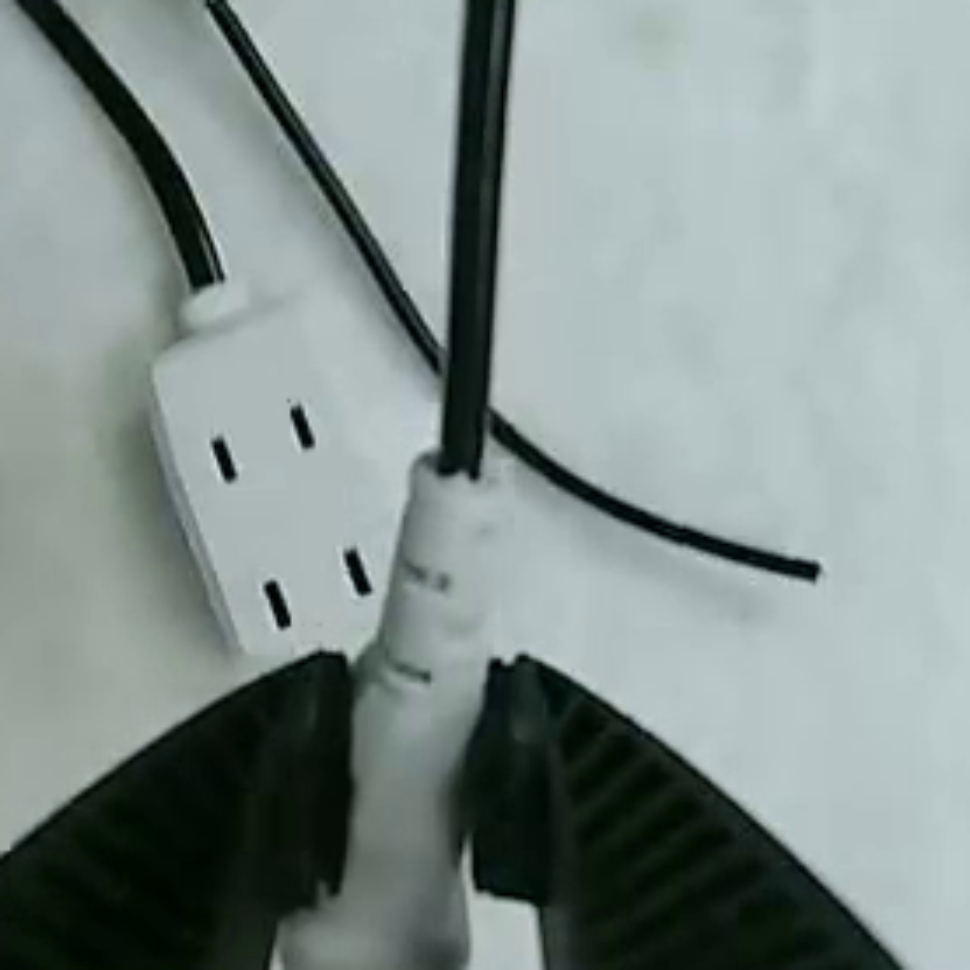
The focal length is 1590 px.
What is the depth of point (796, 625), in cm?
24.1
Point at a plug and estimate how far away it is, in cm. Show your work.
Location: (260, 463)
Opposite edges: (178, 505), (349, 444)
Span in the image = √((349 − 178)² + (505 − 444)²) = 182 px
Actual span ≈ 2.5 cm
Distance from the camera = focal length × actual span / span in the image = 1590 × 2.5 / 182 = 21.8 cm
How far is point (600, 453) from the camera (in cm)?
24.4
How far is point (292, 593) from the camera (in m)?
0.220
